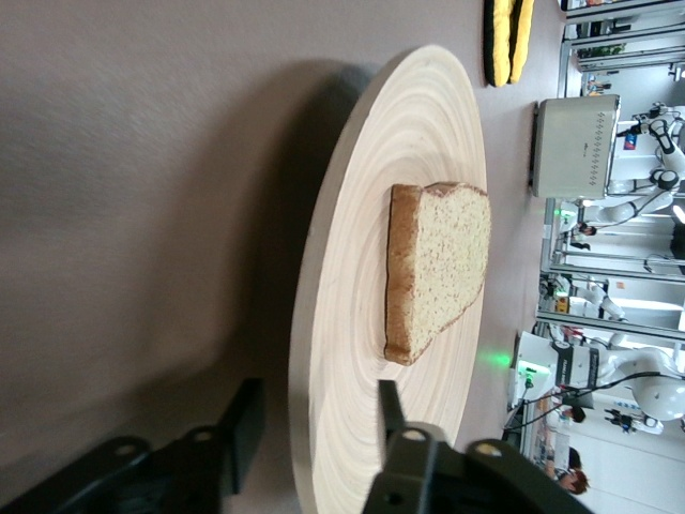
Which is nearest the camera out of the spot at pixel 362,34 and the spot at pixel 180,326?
The spot at pixel 180,326.
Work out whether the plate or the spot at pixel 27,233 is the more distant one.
The plate.
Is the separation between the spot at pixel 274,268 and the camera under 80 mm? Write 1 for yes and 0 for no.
0
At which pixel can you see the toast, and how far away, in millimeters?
444,269, 302 mm
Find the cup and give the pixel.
Not in the image.
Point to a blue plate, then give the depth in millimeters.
Not in this picture.
